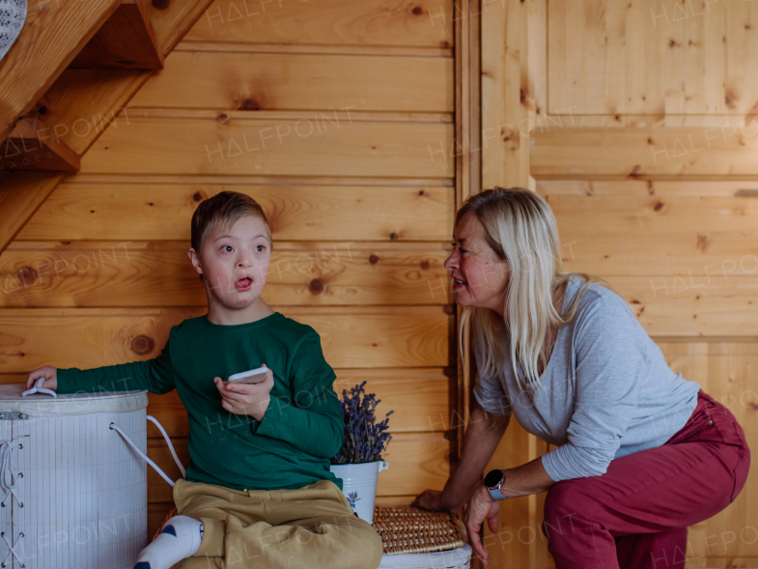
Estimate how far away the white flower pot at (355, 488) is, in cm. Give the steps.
Opposite edges: (371, 461), (371, 524)
Actual span ~ 13.2 cm
Apparent span = 524 - 461 = 63 px
Focal length ~ 850 px
Depth = focal length * actual span / apparent span = 850 * 13.2 / 63 = 178.1 cm
